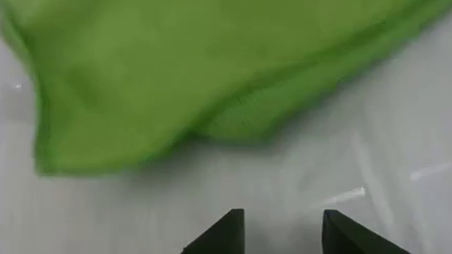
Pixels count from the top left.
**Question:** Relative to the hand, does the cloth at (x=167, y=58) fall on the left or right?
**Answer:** Left

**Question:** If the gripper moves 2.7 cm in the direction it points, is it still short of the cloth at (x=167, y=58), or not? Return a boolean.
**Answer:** True

